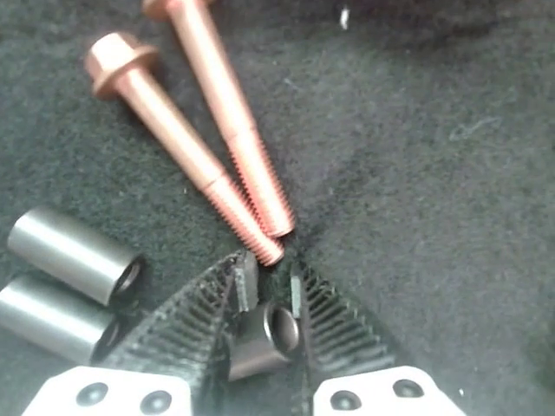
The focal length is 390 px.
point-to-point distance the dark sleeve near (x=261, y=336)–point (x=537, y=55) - 11 cm
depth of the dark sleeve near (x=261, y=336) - 12 cm
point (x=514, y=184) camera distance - 12 cm
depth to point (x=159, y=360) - 8 cm
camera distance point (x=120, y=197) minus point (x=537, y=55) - 4 cm
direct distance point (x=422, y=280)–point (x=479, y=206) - 3 cm
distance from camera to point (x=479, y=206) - 12 cm
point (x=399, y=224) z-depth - 13 cm
